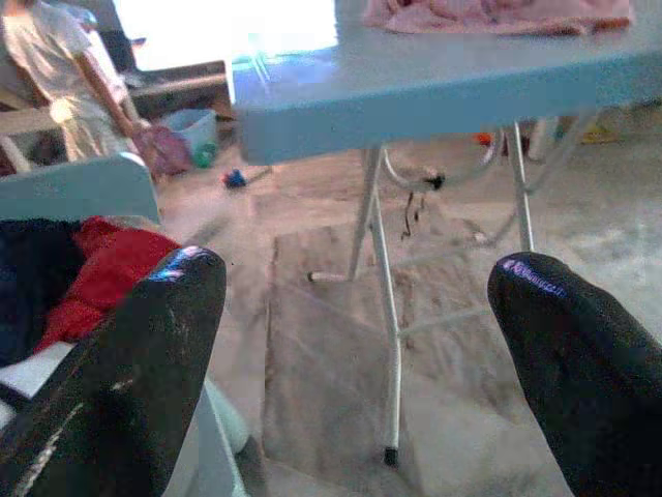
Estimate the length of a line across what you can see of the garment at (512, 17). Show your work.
Physical span ≈ 27.0 cm
Edges: (363, 17), (633, 17)
Span in pixels = 633 - 363 = 270 px
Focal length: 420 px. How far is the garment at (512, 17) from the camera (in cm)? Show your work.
Distance from the camera = focal length · physical span / span in pixels = 420 · 27.0 / 270 = 42.0 cm
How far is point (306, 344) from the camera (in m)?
1.03
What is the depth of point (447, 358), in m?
0.96
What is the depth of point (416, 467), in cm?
78.5
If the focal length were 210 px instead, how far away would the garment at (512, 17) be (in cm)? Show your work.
Distance from the camera = focal length · physical span / span in pixels = 210 · 27.0 / 270 = 21.0 cm
